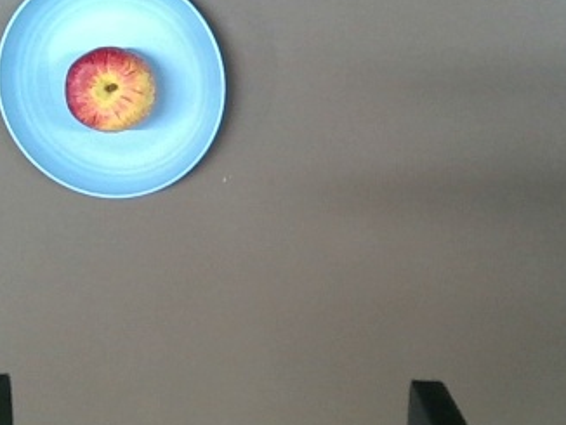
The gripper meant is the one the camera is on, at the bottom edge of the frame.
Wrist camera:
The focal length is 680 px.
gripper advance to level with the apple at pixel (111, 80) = 37.7cm
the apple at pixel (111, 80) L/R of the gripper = left
